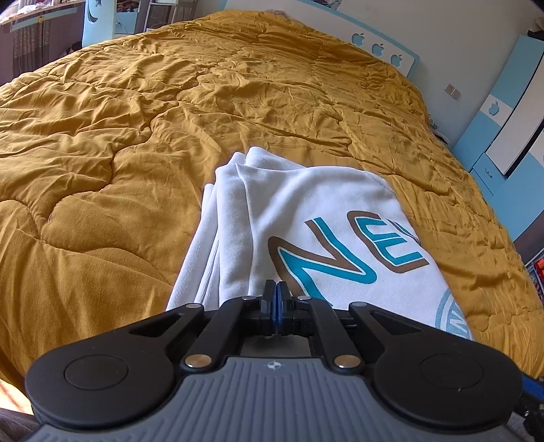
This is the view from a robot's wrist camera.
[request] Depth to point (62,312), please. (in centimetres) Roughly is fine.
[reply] That's 10 cm.
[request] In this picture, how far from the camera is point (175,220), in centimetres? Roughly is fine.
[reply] It's 20 cm away.
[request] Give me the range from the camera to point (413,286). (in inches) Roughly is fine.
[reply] Estimated at 7 in.
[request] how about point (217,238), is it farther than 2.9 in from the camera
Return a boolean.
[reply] true
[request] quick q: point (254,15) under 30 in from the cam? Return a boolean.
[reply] false
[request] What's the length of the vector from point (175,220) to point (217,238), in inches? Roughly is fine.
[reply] Somewhere around 2 in.
